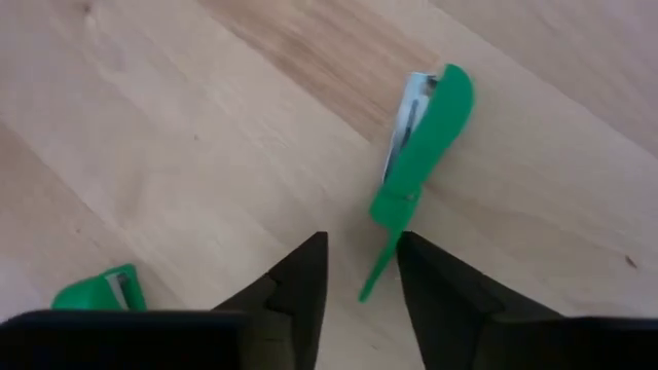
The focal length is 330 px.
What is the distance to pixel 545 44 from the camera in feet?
0.326

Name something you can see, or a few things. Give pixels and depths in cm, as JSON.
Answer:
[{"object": "green stapler", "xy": [417, 154], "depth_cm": 10.4}]

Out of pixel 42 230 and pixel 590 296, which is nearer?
pixel 590 296

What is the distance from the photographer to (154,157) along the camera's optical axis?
132mm

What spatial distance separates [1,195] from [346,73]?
0.166 m

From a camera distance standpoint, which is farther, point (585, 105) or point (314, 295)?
point (585, 105)

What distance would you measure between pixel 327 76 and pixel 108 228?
0.109m

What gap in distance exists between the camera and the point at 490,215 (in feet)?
0.341

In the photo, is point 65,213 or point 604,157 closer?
point 604,157

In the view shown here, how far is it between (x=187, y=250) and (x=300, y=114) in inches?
2.70

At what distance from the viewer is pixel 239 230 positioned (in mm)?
124

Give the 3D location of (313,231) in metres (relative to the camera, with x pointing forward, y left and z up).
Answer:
(0.117, 0.007, -0.015)

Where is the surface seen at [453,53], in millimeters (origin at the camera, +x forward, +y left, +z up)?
(105, -39, 43)

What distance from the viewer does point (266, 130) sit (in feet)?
0.395

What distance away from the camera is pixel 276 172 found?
0.120m

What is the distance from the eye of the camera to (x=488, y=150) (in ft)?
0.340

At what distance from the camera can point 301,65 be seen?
11.7cm

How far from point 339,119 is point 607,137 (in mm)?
80
